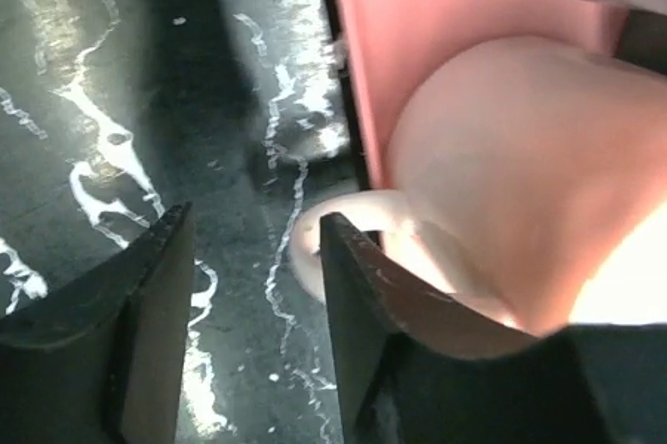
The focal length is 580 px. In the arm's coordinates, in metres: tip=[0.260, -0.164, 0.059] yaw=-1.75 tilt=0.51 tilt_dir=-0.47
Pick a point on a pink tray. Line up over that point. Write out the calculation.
Pink tray: at (412, 0)
Going straight down, the gripper lands at: (239, 149)
Error right in the image ≈ 0.054 m
Error up in the image ≈ 0.049 m
Image right, in the arm's axes = (cos(yaw), sin(yaw)) = (cos(-1.75), sin(-1.75)) = (-0.178, -0.984)
Image up, in the arm's axes = (-sin(yaw), cos(yaw)) = (0.984, -0.178)
Move = error right × image right + error up × image up = 0.054 × (-0.178, -0.984) + 0.049 × (0.984, -0.178) = (0.039, -0.062) m
New position = tip + move = (0.260, -0.164) + (0.039, -0.062) = (0.299, -0.226) m
Length of the move = √(0.039² + (-0.062)²) = 0.073 m
Already lined up (within 0.02 m)? 0.073 ≥ 0.02, so no
